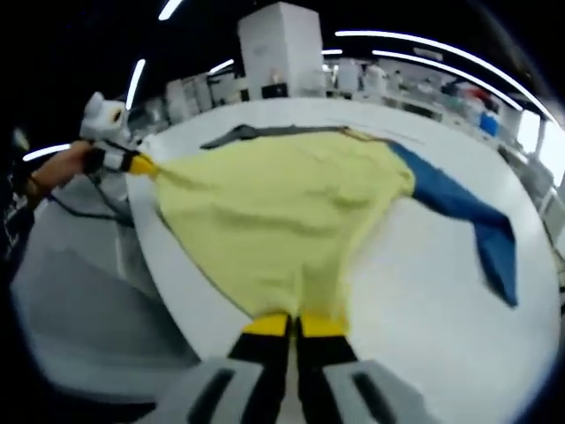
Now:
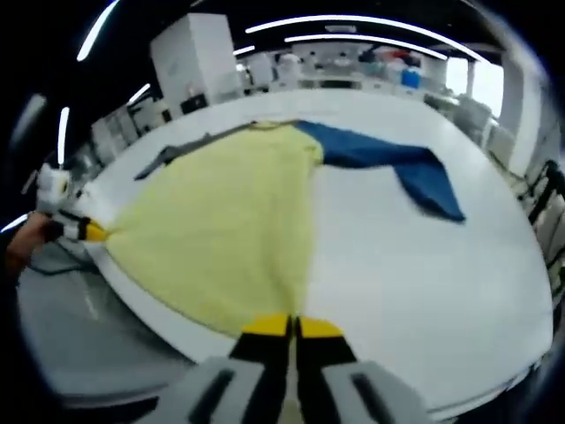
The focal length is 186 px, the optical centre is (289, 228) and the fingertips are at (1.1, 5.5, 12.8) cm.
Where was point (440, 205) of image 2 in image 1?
[503, 283]
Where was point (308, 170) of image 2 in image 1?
[393, 196]
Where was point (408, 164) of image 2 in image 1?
[486, 226]
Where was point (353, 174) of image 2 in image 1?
[433, 216]
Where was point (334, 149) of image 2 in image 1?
[424, 185]
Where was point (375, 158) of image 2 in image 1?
[460, 209]
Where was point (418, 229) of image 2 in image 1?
[472, 295]
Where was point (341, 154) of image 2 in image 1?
[430, 192]
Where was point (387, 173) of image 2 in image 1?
[465, 228]
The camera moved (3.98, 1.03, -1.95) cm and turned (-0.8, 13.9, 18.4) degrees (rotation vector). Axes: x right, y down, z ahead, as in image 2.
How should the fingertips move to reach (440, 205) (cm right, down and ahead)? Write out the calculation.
In image 1: (503, 283)
Lens distortion: too large to triangulate
Estimated depth ≈ 15.9 cm
Right of the camera ≈ 17.2 cm
Down from the camera ≈ -2.7 cm
From the fingertips = (right, down, depth) − fingertips = (17.2, -2.7, 15.9) − (1.1, 5.5, 12.8) = (16.1, -8.2, 3.1) cm
If I closed now, would that point be between the fingertips? no
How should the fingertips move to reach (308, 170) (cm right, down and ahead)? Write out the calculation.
In image 1: (393, 196)
Lens distortion: too large to triangulate
Estimated depth ≈ 23.3 cm
Right of the camera ≈ 2.5 cm
Down from the camera ≈ -7.6 cm
From the fingertips = (right, down, depth) − fingertips = (2.5, -7.6, 23.3) − (1.1, 5.5, 12.8) = (1.4, -13.1, 10.5) cm
If I closed now, would that point be between the fingertips? no
